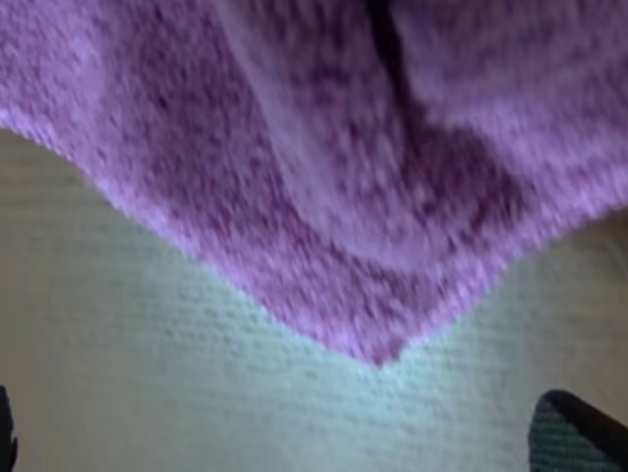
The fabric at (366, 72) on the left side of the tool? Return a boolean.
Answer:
false
